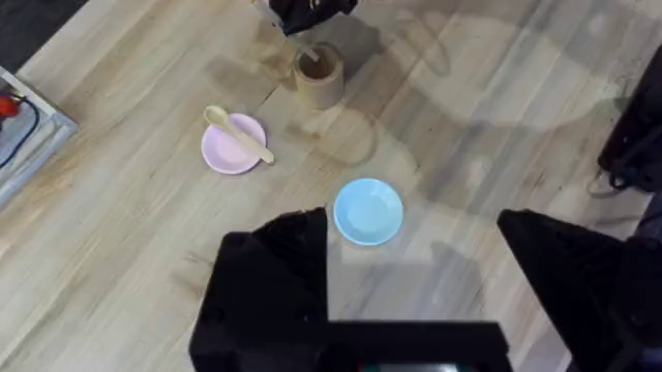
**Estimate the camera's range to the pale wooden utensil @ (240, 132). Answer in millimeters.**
about 459 mm

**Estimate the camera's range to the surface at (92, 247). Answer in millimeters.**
about 444 mm

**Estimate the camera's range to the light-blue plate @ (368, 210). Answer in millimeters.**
about 437 mm

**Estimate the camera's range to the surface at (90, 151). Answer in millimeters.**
about 479 mm

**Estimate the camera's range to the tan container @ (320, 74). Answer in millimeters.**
about 472 mm

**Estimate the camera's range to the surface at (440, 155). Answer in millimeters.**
about 456 mm

